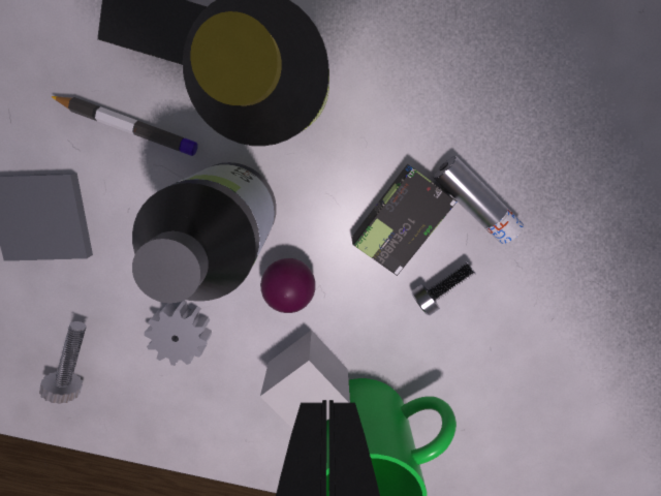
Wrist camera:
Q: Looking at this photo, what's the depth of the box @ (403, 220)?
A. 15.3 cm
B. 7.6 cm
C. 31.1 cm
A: C. 31.1 cm
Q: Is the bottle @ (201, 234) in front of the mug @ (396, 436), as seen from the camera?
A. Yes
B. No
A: A. Yes
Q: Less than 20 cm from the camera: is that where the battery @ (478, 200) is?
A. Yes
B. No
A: B. No
